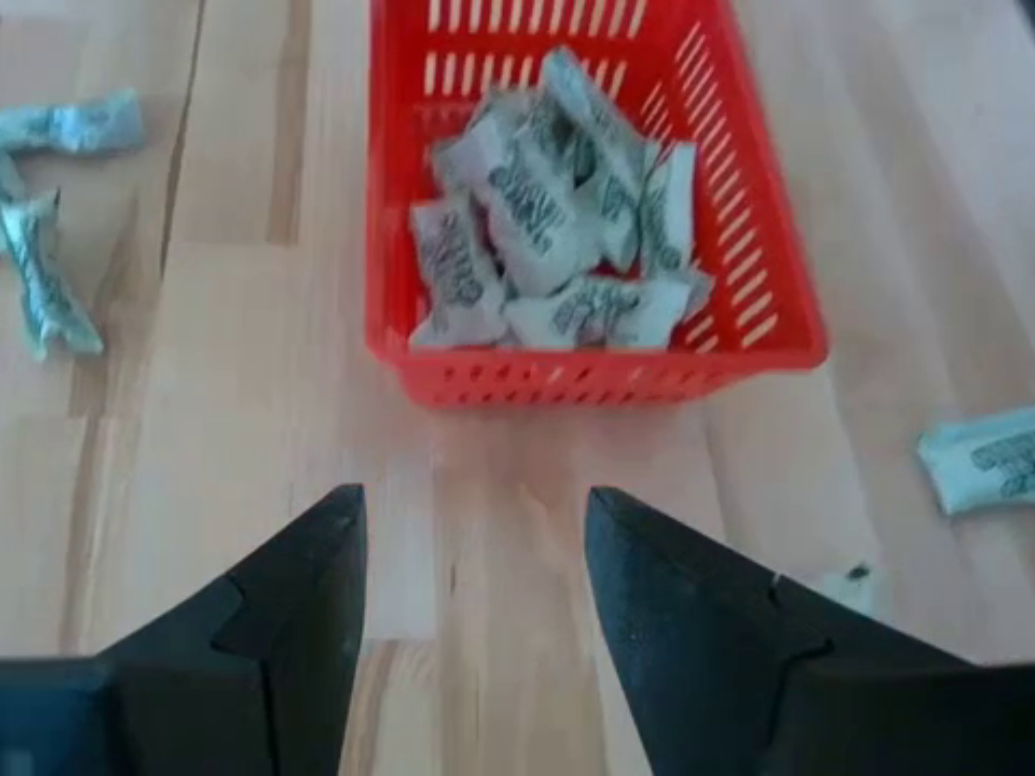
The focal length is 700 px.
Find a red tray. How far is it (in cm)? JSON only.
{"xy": [660, 52], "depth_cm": 25.0}
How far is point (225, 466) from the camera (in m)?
0.206
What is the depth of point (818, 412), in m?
0.226
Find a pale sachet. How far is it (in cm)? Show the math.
Location: (1016, 455)
Edges: (1006, 414), (1023, 503)
Size in pixels = √((1023 - 1006)² + (503 - 414)²) = 91 px
Actual size ≈ 2.8 cm
Depth = focal length · actual size / size in pixels = 700 · 2.8 / 91 = 21.5 cm
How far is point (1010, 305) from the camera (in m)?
0.250
